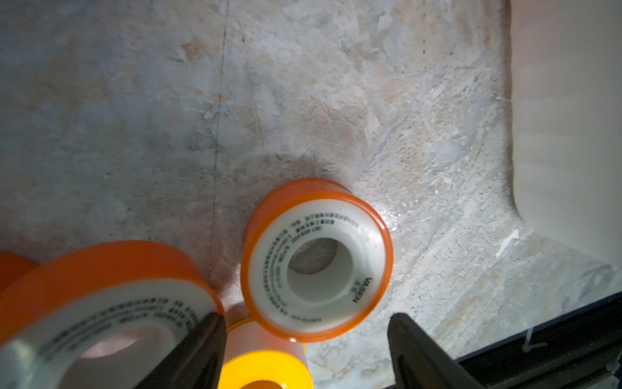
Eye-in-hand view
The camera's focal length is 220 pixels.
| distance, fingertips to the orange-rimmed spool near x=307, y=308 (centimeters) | 1.0 |
